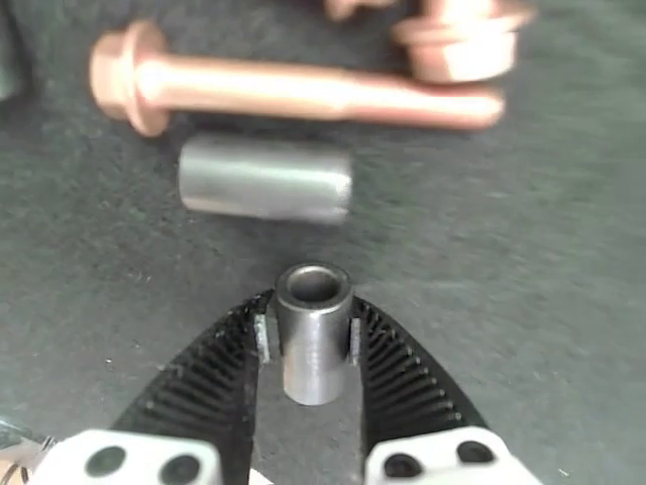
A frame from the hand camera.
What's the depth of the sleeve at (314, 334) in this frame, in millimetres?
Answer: 116 millimetres
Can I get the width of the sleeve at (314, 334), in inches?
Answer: 0.8 inches
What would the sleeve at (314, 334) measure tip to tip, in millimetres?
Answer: 40 millimetres
